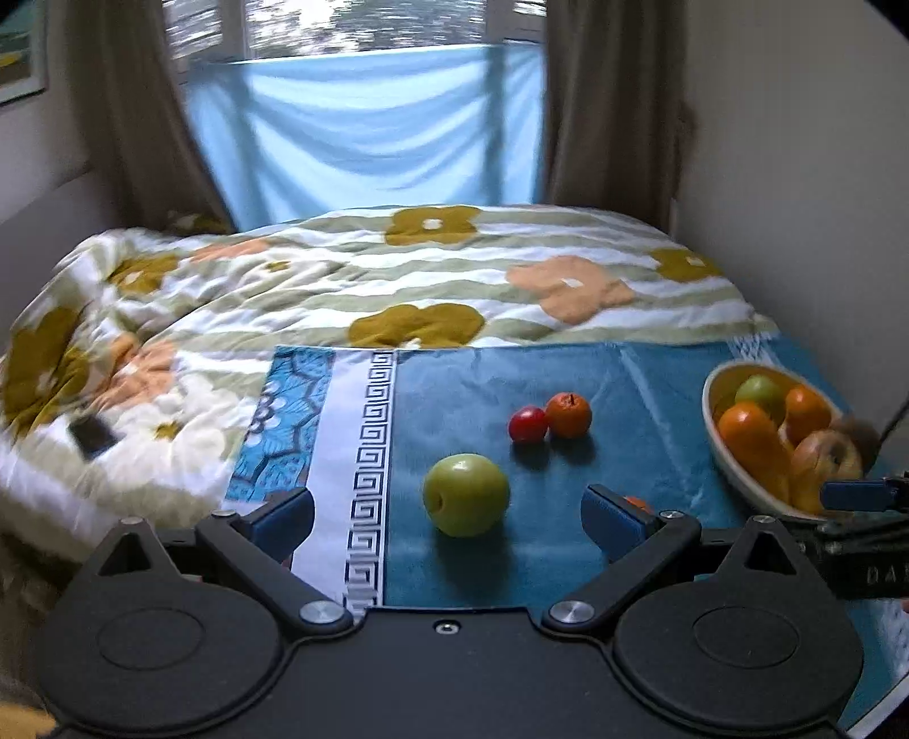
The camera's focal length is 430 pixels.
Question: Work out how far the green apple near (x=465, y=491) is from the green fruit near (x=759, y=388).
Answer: 27.9 centimetres

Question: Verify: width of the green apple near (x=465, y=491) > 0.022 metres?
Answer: Yes

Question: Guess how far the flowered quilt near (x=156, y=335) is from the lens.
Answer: 82.1 centimetres

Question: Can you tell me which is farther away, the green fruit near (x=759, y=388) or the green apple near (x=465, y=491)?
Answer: The green fruit

